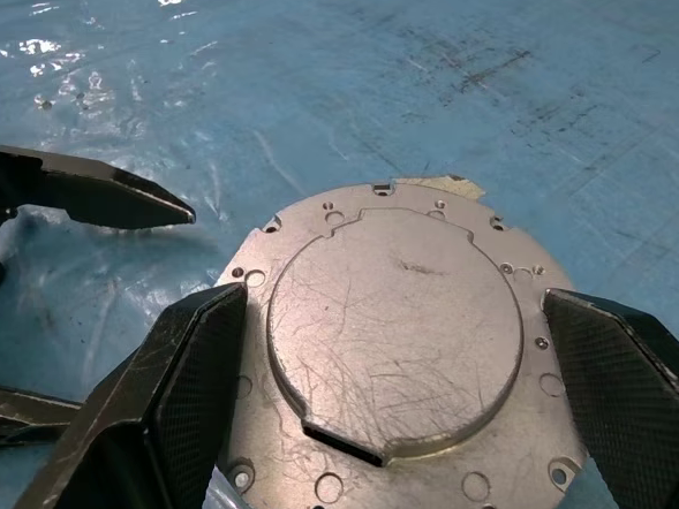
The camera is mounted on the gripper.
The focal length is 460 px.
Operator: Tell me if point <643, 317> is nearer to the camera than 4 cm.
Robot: No.
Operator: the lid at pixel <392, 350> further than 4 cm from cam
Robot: Yes.
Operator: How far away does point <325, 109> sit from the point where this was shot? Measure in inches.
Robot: 9.0 in.
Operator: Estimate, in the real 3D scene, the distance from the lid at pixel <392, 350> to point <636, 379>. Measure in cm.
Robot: 4.0 cm.
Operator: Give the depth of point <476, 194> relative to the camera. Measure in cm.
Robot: 18.5 cm.
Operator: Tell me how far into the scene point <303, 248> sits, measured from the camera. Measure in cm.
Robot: 10.7 cm.
